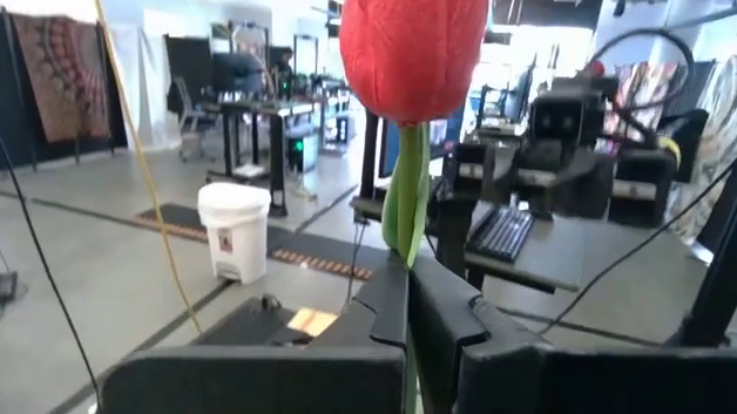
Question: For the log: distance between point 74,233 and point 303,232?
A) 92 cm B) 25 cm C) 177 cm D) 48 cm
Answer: C

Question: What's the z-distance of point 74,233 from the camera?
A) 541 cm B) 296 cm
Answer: B

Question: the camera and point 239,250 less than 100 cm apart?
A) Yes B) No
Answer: B

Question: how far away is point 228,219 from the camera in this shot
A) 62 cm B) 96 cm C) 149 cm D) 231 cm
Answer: D

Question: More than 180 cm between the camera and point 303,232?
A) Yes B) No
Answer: A

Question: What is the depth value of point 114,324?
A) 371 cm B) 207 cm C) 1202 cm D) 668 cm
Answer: B

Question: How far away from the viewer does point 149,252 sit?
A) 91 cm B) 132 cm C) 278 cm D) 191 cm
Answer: C

